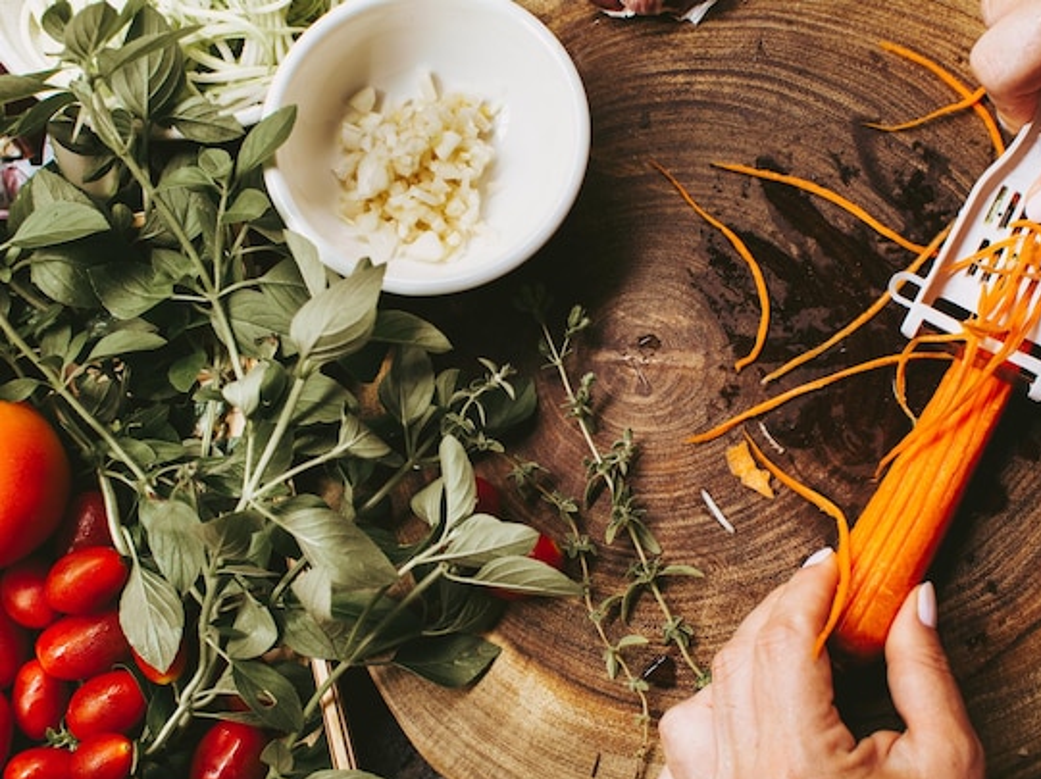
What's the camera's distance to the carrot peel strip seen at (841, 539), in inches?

About 23.3 inches from the camera.

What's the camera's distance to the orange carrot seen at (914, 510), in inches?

About 23.2 inches from the camera.

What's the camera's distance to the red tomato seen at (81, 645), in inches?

About 23.6 inches from the camera.

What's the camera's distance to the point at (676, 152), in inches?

About 25.4 inches from the camera.

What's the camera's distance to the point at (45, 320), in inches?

About 23.5 inches from the camera.

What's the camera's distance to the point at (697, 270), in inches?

About 25.1 inches from the camera.

